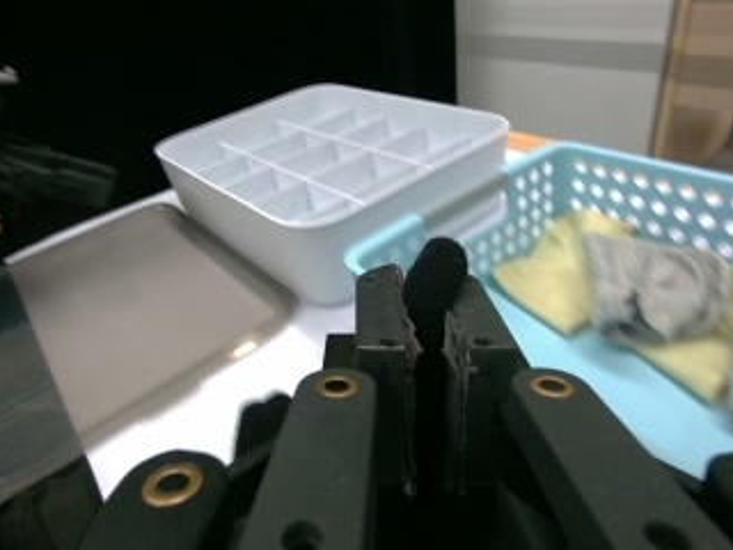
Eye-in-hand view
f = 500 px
Tell me whether pixel 731,438 is closer to the camera than pixel 521,200. (yes/no)
Yes
Tell me whether pixel 278,74 is closer to the camera than pixel 101,489. (yes/no)
No
Tell me whether pixel 177,184 is closer to the camera than pixel 289,101. (yes/no)
Yes
Depth reading at pixel 353,161, in cm? Tell me briefly.
Estimated at 48.5 centimeters.
